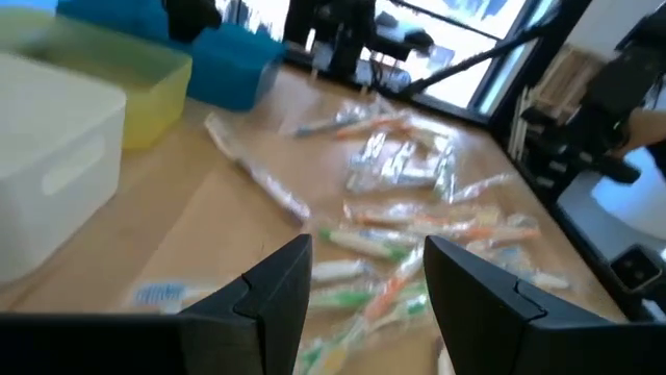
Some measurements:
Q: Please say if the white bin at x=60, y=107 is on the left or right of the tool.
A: Left, as far as I can tell.
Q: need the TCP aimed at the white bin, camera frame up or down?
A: It has to go up to point at the white bin.
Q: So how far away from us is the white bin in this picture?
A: About 8.6 inches from the camera.
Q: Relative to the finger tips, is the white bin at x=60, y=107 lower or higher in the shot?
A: The white bin at x=60, y=107 is higher in the shot.
